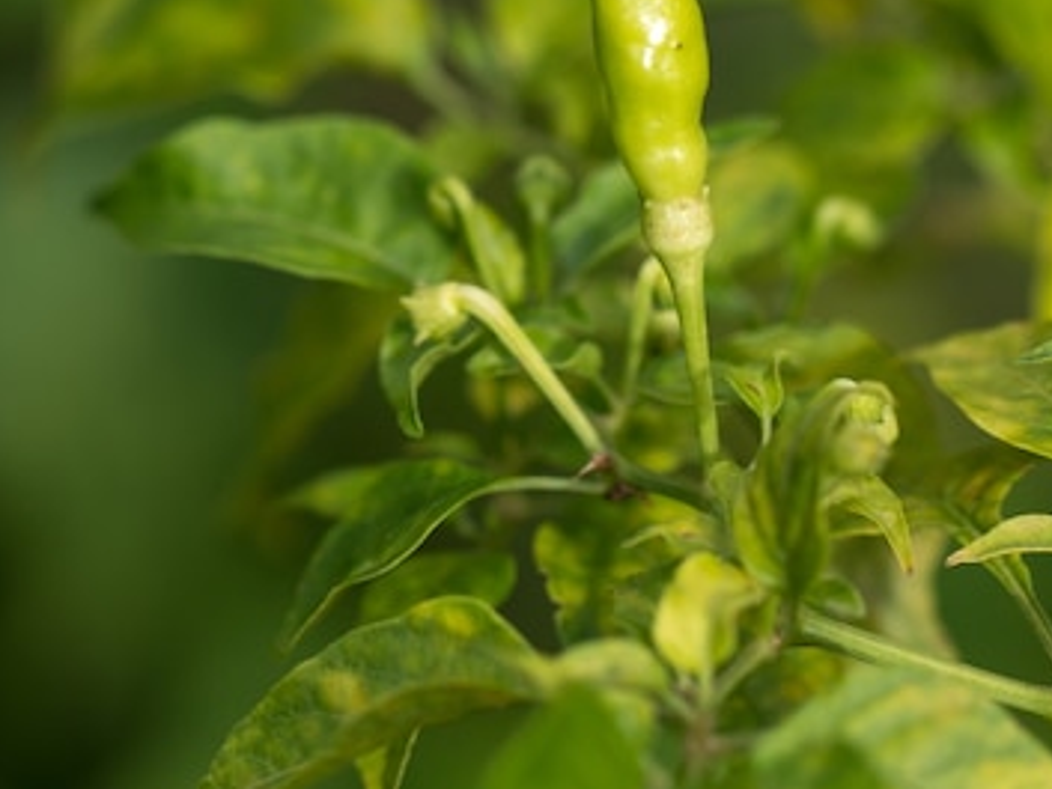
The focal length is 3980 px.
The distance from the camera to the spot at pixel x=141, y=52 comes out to 16.9 inches.
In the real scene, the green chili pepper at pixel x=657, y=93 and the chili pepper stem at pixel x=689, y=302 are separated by 0.7 inches, point to point.
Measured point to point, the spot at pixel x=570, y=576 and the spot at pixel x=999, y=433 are 1.5 inches apart.
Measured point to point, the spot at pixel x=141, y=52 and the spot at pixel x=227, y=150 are 2.9 inches apart.
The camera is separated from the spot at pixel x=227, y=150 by 14.0 inches.
